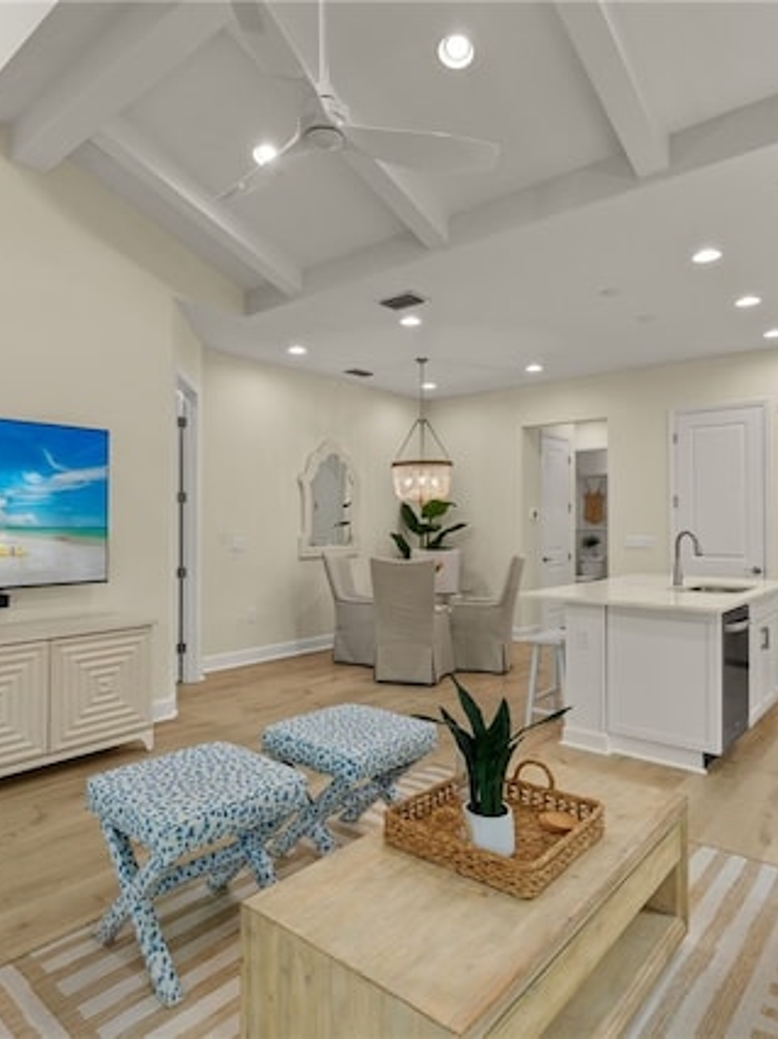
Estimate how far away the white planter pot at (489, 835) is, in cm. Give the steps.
Edges: (467, 831), (515, 831)
Real size ≈ 11.3 cm
Size in pixels = 515 - 467 = 48 px
Focal length ≈ 670 px
Distance = focal length * real size / size in pixels = 670 * 11.3 / 48 = 157.7 cm
